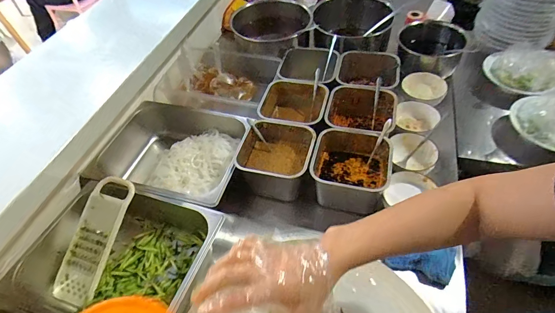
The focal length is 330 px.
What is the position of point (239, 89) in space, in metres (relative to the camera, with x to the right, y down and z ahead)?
(-0.114, -0.202, 1.016)

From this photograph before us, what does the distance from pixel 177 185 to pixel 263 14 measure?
708 mm

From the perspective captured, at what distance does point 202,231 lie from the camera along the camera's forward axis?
683 millimetres

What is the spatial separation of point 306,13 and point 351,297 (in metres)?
0.910

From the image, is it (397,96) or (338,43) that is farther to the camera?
(338,43)

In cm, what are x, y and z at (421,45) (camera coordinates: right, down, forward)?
(44.4, -34.3, 103.0)

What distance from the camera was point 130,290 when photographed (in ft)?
2.099

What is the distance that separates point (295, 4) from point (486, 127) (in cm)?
68.5

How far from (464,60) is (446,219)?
29.37 inches

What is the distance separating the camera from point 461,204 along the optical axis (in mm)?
390

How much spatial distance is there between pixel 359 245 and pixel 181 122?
0.638 metres

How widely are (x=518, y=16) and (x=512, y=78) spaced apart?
253 mm

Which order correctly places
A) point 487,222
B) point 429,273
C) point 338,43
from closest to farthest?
point 487,222 → point 429,273 → point 338,43

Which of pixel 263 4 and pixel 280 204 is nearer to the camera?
pixel 280 204

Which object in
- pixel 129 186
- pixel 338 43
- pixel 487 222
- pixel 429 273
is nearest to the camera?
pixel 487 222

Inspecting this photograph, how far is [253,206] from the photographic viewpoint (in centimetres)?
77.6

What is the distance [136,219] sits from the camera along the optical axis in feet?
2.429

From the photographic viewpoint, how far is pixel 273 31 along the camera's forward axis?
1.218 meters

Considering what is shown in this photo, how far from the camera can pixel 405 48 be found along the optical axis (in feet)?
3.274

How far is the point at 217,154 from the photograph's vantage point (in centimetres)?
79.4

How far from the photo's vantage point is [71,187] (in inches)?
29.21

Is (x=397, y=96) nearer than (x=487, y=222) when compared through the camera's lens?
No

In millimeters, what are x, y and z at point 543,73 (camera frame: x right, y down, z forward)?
(701, -219, 879)
